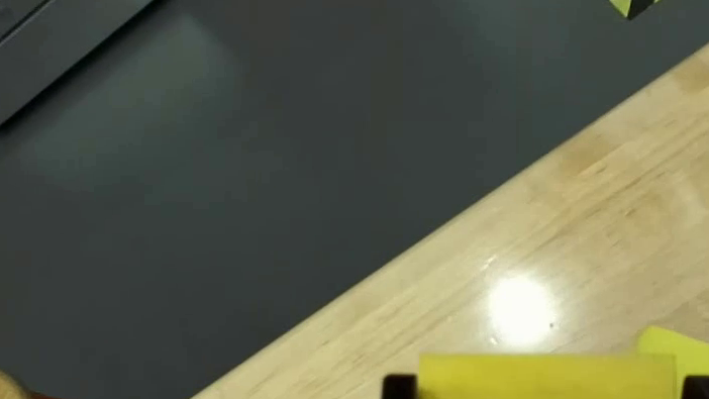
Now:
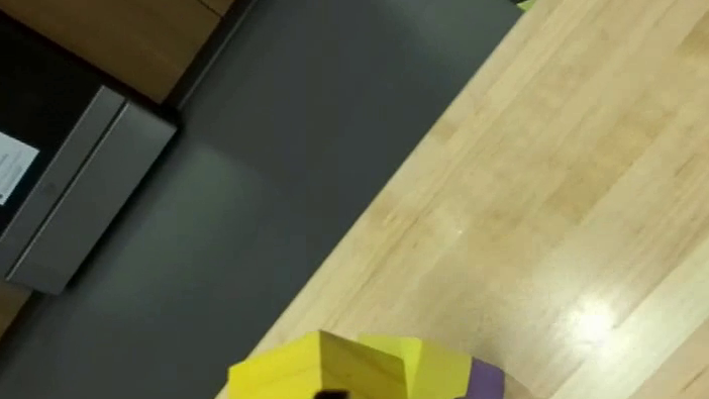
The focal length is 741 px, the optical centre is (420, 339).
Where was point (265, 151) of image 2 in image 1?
[260, 41]
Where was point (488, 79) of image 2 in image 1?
out of view
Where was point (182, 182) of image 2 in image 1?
[157, 49]
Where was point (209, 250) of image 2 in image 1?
[174, 132]
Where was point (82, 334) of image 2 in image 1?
[5, 186]
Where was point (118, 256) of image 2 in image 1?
[66, 110]
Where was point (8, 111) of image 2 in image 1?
out of view
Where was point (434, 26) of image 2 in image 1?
out of view
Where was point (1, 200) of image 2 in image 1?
out of view
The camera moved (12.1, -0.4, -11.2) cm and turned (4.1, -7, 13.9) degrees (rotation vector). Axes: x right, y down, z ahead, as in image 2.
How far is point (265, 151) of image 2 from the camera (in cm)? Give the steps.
Same point in image 1: (260, 41)
Lens distortion: small
Corrected for the turn = (260, 41) rotated by (-4.1, 7, -13.9) degrees = (297, 141)
Shift in x = 297 − 265 = 32 px
Pixels from centre = 297 − 420 = -123 px
Depth = (focal length × move right − pixels from centre × move ahead) ÷ shift = (741 × 12.1 − (-123) × (-11.2)) ÷ 32 = (8966.1 − 1377.6) ÷ 32 = 7588.5 ÷ 32 = 237.1 cm
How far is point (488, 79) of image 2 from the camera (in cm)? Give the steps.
Same point in image 1: out of view, so can't triangulate
Depth by eye ≈ 42.7 cm
